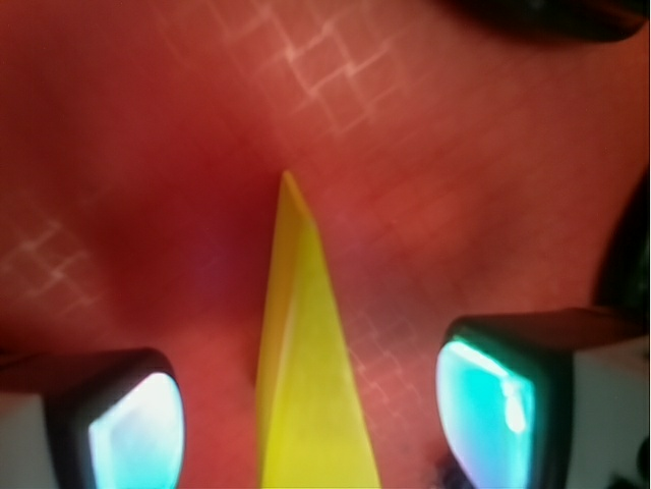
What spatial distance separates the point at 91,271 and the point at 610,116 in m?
0.126

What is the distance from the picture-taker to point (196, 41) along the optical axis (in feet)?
0.186

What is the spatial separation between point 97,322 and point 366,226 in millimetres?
64

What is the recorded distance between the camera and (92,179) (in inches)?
2.43

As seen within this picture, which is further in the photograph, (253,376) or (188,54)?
(253,376)

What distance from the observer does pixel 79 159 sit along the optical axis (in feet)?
0.197

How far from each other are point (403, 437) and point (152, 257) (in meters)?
0.091

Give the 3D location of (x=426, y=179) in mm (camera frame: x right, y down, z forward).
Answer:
(26, -15, 73)

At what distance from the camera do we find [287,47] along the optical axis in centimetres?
5.9

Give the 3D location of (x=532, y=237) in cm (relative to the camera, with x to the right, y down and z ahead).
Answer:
(5.7, -0.3, 8.3)

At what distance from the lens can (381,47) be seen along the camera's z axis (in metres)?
0.062

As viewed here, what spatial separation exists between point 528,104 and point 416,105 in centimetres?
2.7

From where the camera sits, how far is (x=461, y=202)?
0.249 ft

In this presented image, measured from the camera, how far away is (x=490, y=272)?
8.5 centimetres

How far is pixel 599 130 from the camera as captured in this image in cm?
7.5

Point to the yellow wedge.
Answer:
(305, 386)
